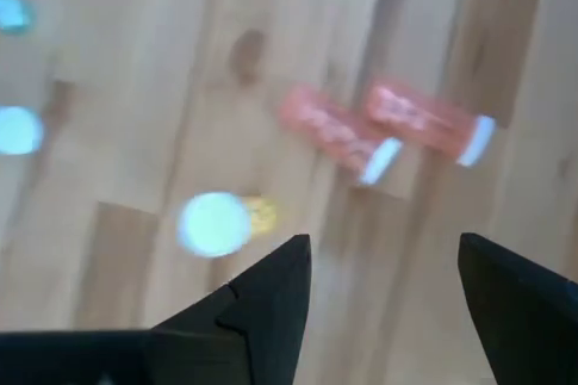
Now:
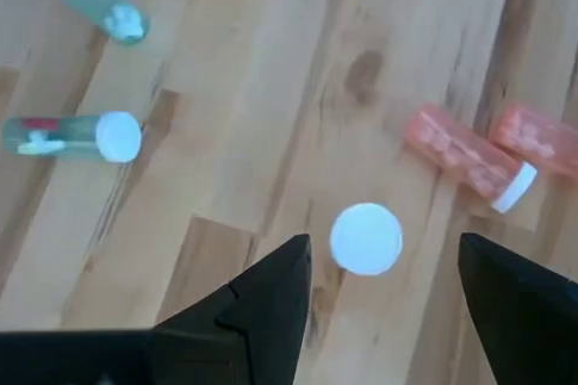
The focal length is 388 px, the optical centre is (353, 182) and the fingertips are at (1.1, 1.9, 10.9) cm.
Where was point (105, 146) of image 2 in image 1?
out of view
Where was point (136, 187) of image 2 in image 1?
[41, 175]
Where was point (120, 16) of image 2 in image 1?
out of view
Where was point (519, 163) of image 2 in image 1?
[383, 138]
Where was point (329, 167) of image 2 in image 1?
[218, 147]
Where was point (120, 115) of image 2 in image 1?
[11, 110]
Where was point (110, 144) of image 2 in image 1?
[1, 140]
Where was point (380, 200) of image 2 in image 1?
[267, 175]
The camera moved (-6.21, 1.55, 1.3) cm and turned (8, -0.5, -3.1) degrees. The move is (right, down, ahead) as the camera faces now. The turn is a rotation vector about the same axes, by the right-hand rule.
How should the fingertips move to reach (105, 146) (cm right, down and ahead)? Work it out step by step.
In image 1: out of view, so can't triangulate
Depth by eye ≈ 19.5 cm
Right of the camera ≈ -12.7 cm
Down from the camera ≈ -1.9 cm
Offset = (right, down, depth) − fingertips = (-12.7, -1.9, 19.5) − (1.1, 1.9, 10.9) = (-13.8, -3.8, 8.6) cm
Between the fingers? no
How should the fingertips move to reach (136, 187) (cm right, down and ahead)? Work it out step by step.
In image 1: (41, 175)
Lens distortion: small
Corrected for the turn = (41, 175) rotated by (-8, 0.5, 3.1) degrees = (45, 212)
Shift in x = 45 − 136 = -91 px
Pixels from centre = 45 − 353 = -308 px
Depth = (focal length × move right − pixels from centre × move ahead) / shift = (388 × (-6.21) − (-308) × 1.3) / (-91) = (-2409.48 − (-400.4)) / (-91) = -2009.08 / (-91) = 22.1 cm
Right of the camera = (x − centre x) × depth / focal length = (136 − 353) × 22.1 / 388 = -12.4 cm
Down from the camera = (y − centre y) × depth / focal length = (187 − 182) × 22.1 / 388 = 0.3 cm
Offset = (right, down, depth) − fingertips = (-12.4, 0.3, 22.1) − (1.1, 1.9, 10.9) = (-13.5, -1.6, 11.2) cm
Between the fingers? no
